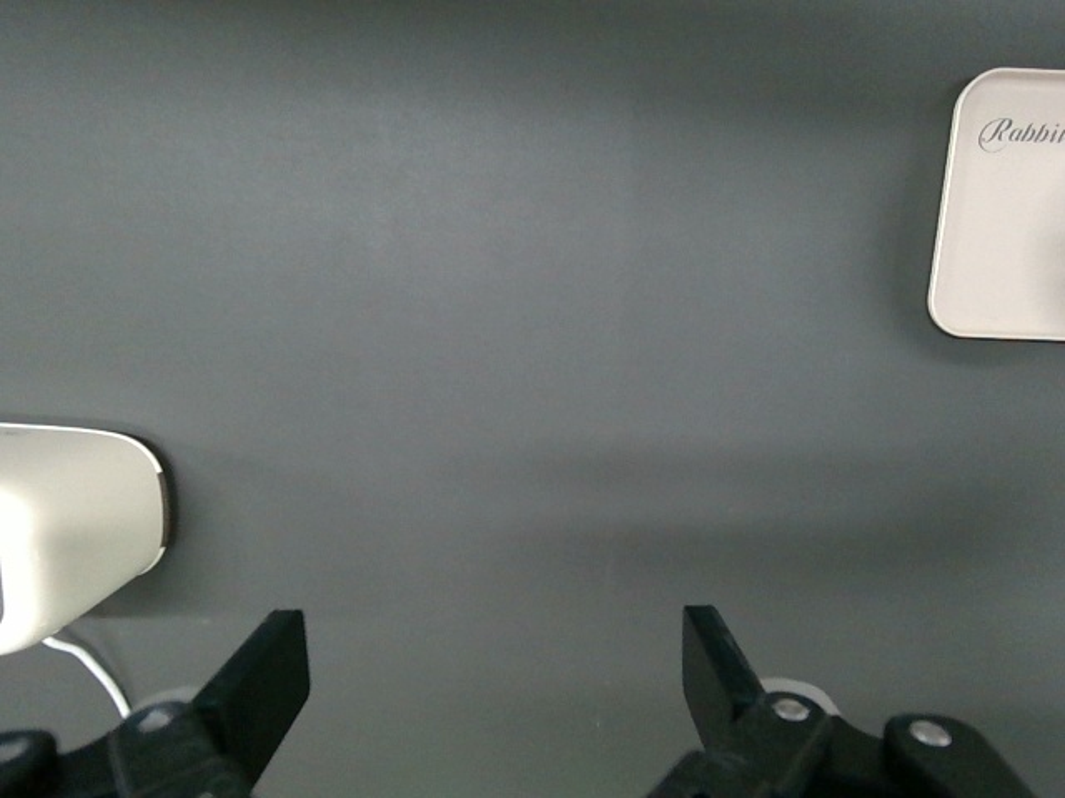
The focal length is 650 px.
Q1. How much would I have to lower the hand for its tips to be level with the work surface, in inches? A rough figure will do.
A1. Approximately 17 inches.

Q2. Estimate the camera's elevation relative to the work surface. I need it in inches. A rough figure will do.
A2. Approximately 23 inches.

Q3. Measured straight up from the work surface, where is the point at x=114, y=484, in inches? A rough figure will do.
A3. Approximately 3 inches.

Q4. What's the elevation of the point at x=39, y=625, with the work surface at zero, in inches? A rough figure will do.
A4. Approximately 6 inches.

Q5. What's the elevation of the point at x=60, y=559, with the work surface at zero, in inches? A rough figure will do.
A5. Approximately 6 inches.

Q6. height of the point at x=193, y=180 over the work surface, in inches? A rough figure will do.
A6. Approximately 0 inches.

